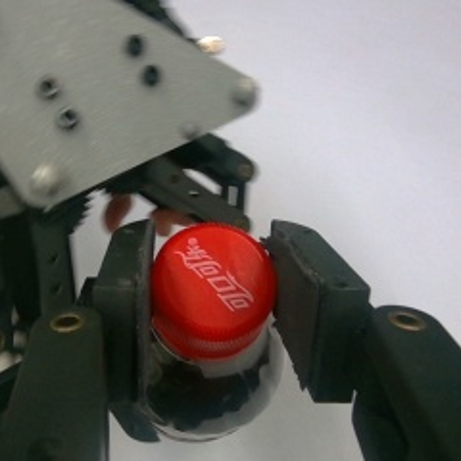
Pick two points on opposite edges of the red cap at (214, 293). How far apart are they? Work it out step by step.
Real size ≈ 3.0 cm
Edge pixels: (214, 223), (214, 358)
Size in pixels = 358 - 223 = 135 px
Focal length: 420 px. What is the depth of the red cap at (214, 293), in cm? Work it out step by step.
Depth = focal length × real size / size in pixels = 420 × 3.0 / 135 = 9.3 cm
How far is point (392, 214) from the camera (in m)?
0.329
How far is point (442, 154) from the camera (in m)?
0.354
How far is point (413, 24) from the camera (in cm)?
43.3
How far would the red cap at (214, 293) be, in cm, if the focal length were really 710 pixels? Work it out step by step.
Depth = focal length × real size / size in pixels = 710 × 3.0 / 135 = 15.8 cm
